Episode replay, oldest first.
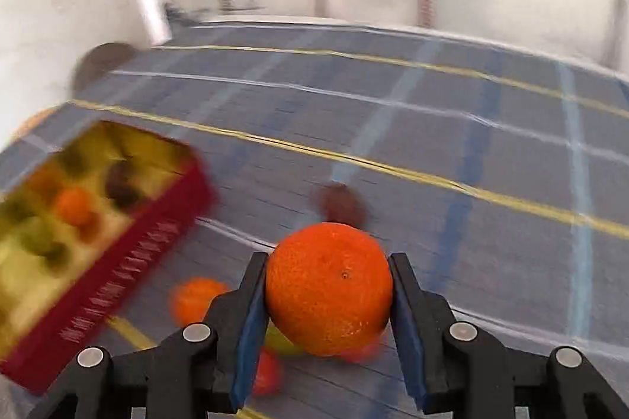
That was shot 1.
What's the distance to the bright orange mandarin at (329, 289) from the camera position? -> Roughly 0.095 m
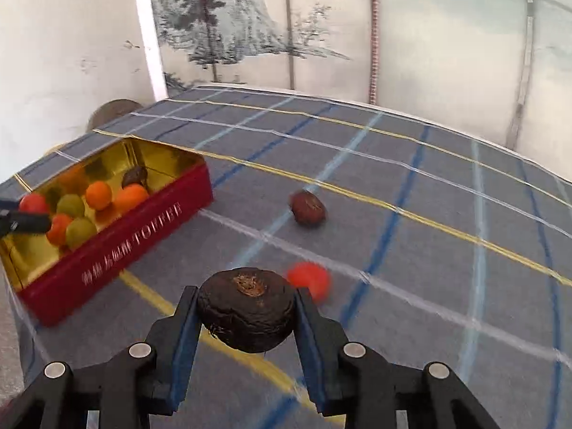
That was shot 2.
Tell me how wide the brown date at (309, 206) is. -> Roughly 0.032 m
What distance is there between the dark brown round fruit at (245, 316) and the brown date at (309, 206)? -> Roughly 0.190 m
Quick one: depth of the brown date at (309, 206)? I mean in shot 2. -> Roughly 0.271 m
